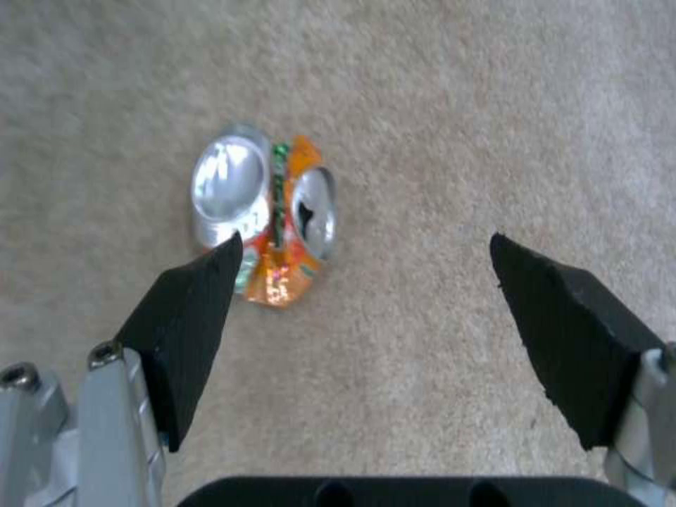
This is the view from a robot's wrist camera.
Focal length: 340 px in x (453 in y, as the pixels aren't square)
farther of the can at pixel (x=267, y=211) and the point at (x=565, y=358) = The can at pixel (x=267, y=211)
the point at (x=560, y=61) distance from viewpoint = 442 millimetres
the point at (x=377, y=184) camera distance = 305 millimetres
estimated depth of the point at (x=374, y=170) = 308 millimetres
